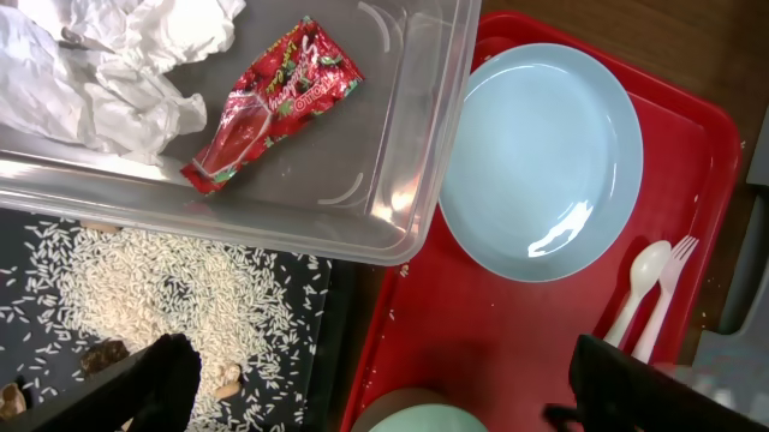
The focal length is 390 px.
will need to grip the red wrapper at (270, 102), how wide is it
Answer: 4.5 centimetres
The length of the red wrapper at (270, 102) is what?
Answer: 13.2 centimetres
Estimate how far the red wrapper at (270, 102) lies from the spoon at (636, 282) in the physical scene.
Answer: 34.7 centimetres
